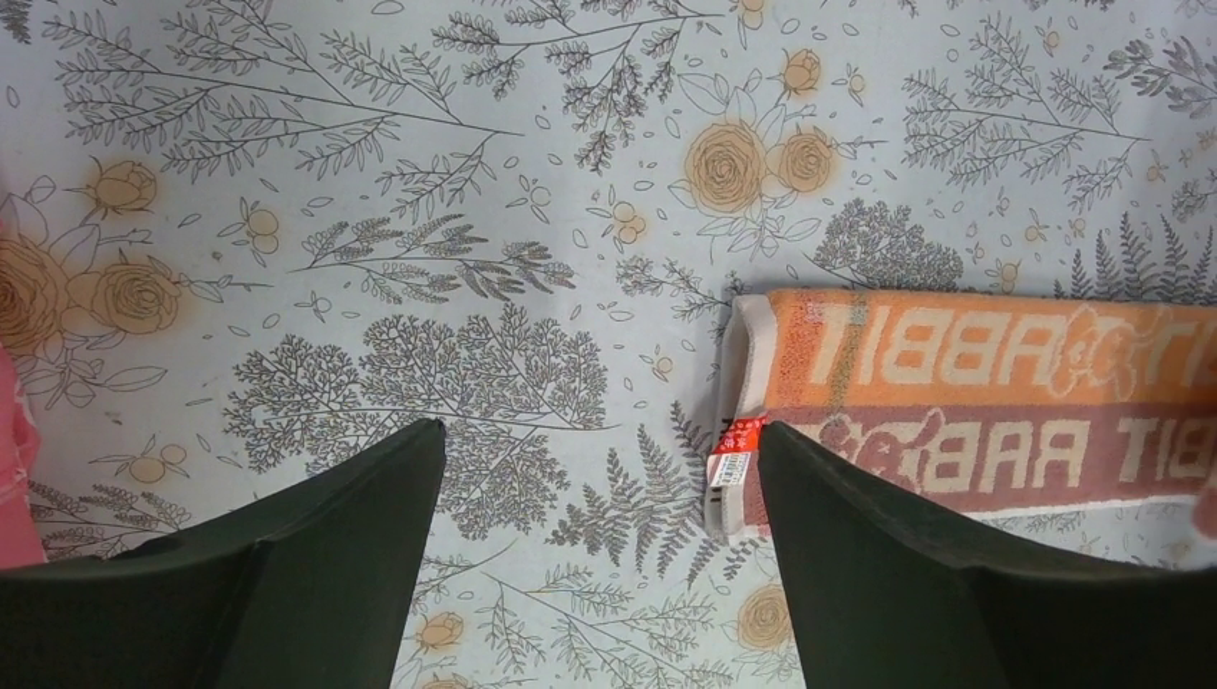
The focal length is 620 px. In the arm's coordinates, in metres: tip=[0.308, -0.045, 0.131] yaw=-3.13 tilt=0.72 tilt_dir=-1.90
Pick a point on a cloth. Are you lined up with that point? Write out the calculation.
Cloth: at (19, 465)
Spot straight below the gripper: (524, 340)
Gap right in the picture ≈ -0.177 m
Gap up in the picture ≈ -0.032 m
Picture right, in the arm's axes = (cos(yaw), sin(yaw)) = (cos(-3.13), sin(-3.13)) = (-1.000, -0.012)
Picture up, in the arm's axes = (-sin(yaw), cos(yaw)) = (0.012, -1.000)
Move = gap right * picture right + gap up * picture up = -0.177 * (-1.000, -0.012) + (-0.032) * (0.012, -1.000) = (0.177, 0.034) m
New position = tip + move = (0.308, -0.045) + (0.177, 0.034) = (0.485, -0.011) m
Distance to move = sqrt(0.177^2 + 0.034^2) = 0.180 m
Lined up (within 0.02 m)? 0.180 >= 0.02, so no
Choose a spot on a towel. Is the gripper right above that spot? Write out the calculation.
Towel: at (1021, 405)
Spot straight below the gripper: (524, 340)
Gap right in the picture ≈ 0.275 m
Gap up in the picture ≈ -0.049 m
Picture right, in the arm's axes = (cos(yaw), sin(yaw)) = (cos(-3.13), sin(-3.13)) = (-1.000, -0.012)
Picture up, in the arm's axes = (-sin(yaw), cos(yaw)) = (0.012, -1.000)
Move = gap right * picture right + gap up * picture up = 0.275 * (-1.000, -0.012) + (-0.049) * (0.012, -1.000) = (-0.276, 0.046) m
New position = tip + move = (0.308, -0.045) + (-0.276, 0.046) = (0.032, 0.001) m
Distance to move = sqrt((-0.276)^2 + 0.046^2) = 0.280 m
Lined up (within 0.02 m)? 0.280 >= 0.02, so no
